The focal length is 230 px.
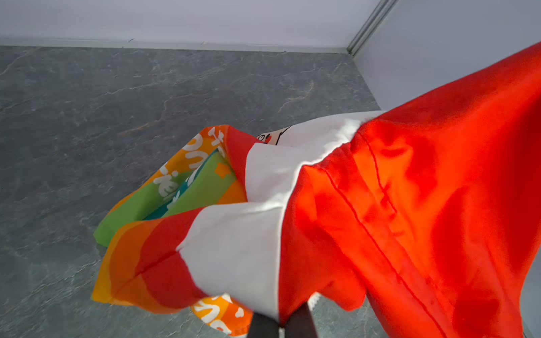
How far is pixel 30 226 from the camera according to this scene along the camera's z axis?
0.320 meters

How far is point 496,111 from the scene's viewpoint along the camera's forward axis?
13.7 cm

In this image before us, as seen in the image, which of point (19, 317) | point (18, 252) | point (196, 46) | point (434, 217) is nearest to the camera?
point (434, 217)

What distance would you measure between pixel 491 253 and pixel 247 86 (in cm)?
50.5

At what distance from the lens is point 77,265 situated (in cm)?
32.1

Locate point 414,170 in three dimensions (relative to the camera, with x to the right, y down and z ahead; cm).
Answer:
(9.4, 0.1, 14.7)

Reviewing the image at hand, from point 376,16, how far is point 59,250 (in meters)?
0.900

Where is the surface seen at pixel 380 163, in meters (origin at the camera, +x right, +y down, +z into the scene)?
(0.068, -0.004, 0.138)

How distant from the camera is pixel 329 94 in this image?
640 mm

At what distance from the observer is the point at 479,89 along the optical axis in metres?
0.135

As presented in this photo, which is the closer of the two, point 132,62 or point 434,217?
point 434,217

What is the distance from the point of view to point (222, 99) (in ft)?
1.662

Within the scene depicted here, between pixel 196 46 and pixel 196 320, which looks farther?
pixel 196 46

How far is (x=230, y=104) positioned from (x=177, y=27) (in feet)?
0.684

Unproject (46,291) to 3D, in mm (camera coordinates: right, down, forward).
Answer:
(-284, 145, 302)

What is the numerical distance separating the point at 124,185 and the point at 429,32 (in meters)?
0.788

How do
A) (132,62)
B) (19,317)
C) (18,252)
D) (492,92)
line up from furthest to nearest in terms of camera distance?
(132,62), (18,252), (19,317), (492,92)

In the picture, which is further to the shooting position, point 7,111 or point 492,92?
point 7,111

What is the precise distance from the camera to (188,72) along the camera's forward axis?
1.652 ft

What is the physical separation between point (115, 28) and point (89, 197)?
0.333 m

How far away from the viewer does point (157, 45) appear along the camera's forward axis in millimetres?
501

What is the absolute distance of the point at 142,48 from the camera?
1.593 feet

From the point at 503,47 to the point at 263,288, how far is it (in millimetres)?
711
